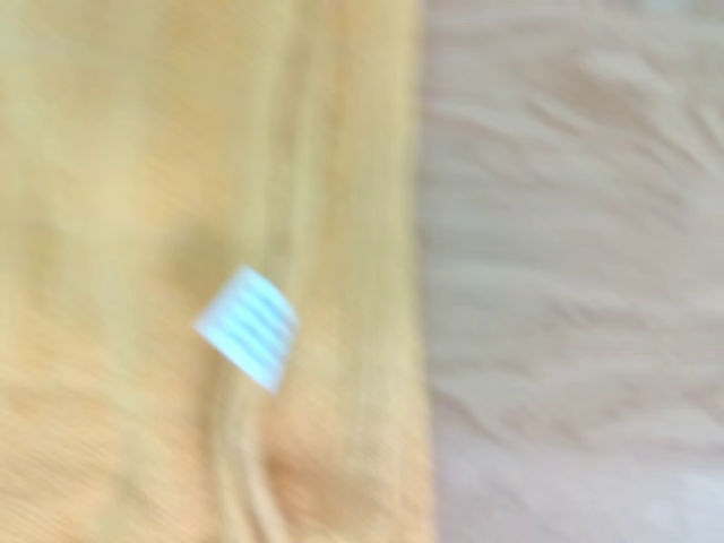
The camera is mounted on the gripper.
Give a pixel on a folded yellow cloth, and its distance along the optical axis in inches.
(205, 273), 9.2 inches
